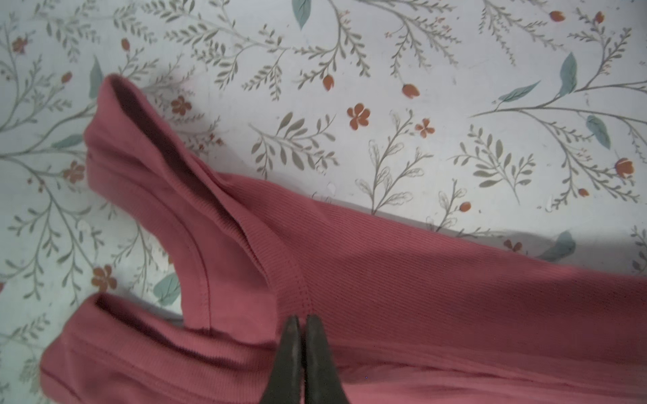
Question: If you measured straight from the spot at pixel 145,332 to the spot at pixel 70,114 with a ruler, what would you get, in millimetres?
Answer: Just about 159 millimetres.

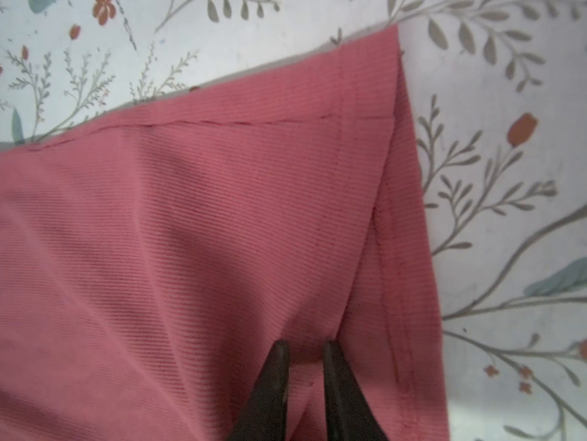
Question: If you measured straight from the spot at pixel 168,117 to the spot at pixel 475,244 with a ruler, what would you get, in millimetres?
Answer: Just about 134 millimetres.

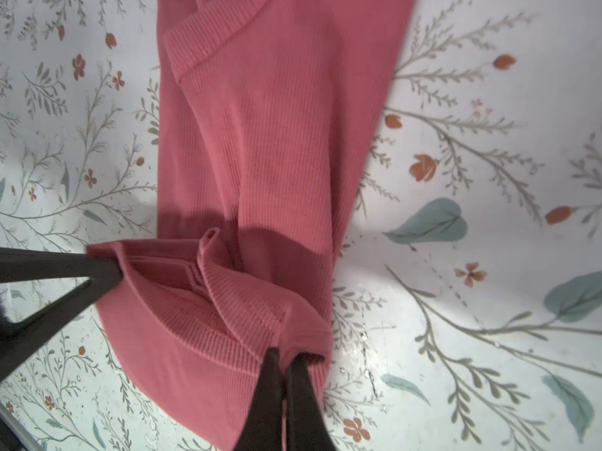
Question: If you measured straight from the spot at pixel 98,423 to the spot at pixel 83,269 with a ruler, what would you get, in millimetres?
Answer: Just about 185 millimetres.

